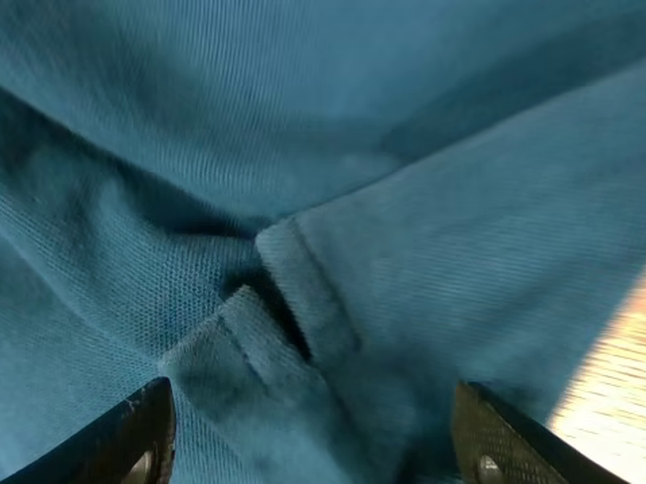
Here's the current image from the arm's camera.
The fingertips would come level with the deep-blue garment at (307, 203) after a forward move of 42 mm.
The left-right offset of the deep-blue garment at (307, 203) with respect to the end effector is 4 mm to the left.
